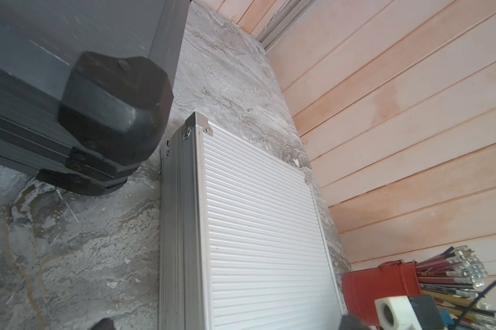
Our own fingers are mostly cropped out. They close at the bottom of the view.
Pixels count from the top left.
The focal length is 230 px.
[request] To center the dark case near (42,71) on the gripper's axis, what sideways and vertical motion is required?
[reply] To center the dark case near (42,71) on the tool axis, the gripper moves 3.0 in left and 3.5 in up.
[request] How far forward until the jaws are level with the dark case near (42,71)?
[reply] The dark case near (42,71) lies ahead of the gripper tips, along the gripper axis, by 1.7 in.
